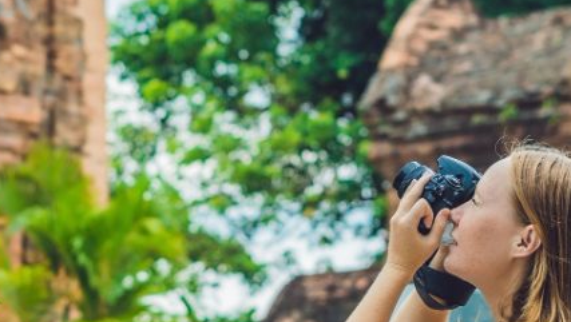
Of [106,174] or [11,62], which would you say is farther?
[106,174]

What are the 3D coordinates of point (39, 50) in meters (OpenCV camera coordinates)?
(-1.72, -0.77, 12.31)

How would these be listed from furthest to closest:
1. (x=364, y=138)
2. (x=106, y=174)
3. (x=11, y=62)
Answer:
(x=364, y=138)
(x=106, y=174)
(x=11, y=62)

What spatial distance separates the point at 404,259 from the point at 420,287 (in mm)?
120

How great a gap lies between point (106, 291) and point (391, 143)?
2231 mm

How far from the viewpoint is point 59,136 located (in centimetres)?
1370

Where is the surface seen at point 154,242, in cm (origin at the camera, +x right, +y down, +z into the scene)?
(-92, 57, 1235)

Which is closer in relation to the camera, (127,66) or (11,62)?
(11,62)

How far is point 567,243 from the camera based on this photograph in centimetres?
285

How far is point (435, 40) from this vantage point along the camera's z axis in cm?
1294

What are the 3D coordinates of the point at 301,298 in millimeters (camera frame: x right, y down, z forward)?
(141, 1213, 15493)

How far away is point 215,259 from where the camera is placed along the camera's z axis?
66.1ft

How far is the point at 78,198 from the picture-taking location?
12.2 meters

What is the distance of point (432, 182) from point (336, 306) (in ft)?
40.3

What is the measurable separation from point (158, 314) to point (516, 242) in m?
10.3

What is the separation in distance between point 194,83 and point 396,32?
836 cm

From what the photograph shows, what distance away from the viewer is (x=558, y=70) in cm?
1183

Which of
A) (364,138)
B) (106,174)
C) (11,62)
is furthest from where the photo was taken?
(364,138)

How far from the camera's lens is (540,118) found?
11.8 m

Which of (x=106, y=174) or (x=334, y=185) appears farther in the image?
(x=334, y=185)

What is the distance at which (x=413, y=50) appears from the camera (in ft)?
41.7

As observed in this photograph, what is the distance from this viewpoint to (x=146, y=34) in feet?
72.3

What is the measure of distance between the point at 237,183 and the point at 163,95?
1.90 metres
